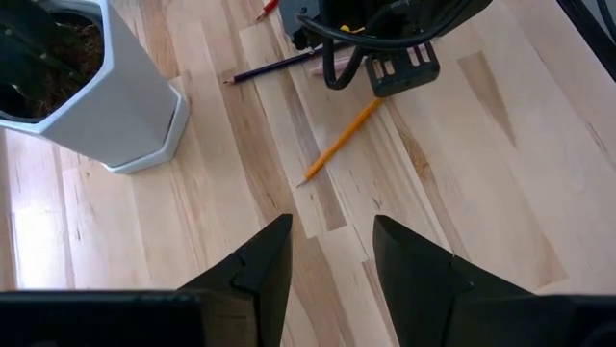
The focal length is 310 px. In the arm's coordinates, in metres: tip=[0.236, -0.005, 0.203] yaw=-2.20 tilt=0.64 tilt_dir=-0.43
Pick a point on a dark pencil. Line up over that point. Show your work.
Dark pencil: at (300, 58)
Spot straight below the gripper: (353, 252)
Offset right in the picture ≈ -0.054 m
Offset up in the picture ≈ 0.230 m
Picture right, in the arm's axes = (cos(yaw), sin(yaw)) = (cos(-2.20), sin(-2.20)) = (-0.589, -0.808)
Picture up, in the arm's axes = (-sin(yaw), cos(yaw)) = (0.808, -0.589)
Move = offset right × picture right + offset up × picture up = -0.054 × (-0.589, -0.808) + 0.230 × (0.808, -0.589) = (0.218, -0.092) m
Target = tip + move = (0.236, -0.005) + (0.218, -0.092) = (0.454, -0.097) m
Length of the move = √(0.218² + (-0.092)²) = 0.237 m
Lined up already (within 0.02 m)? 0.237 ≥ 0.02, so no
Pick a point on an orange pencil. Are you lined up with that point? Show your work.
Orange pencil: at (369, 110)
Spot straight below the gripper: (353, 252)
Offset right in the picture ≈ 0.024 m
Offset up in the picture ≈ 0.157 m
Picture right, in the arm's axes = (cos(yaw), sin(yaw)) = (cos(-2.20), sin(-2.20)) = (-0.589, -0.808)
Picture up, in the arm's axes = (-sin(yaw), cos(yaw)) = (0.808, -0.589)
Move = offset right × picture right + offset up × picture up = 0.024 × (-0.589, -0.808) + 0.157 × (0.808, -0.589) = (0.113, -0.112) m
Target = tip + move = (0.236, -0.005) + (0.113, -0.112) = (0.349, -0.117) m
Length of the move = √(0.113² + (-0.112)²) = 0.159 m
Lined up (within 0.02 m)? 0.159 ≥ 0.02, so no
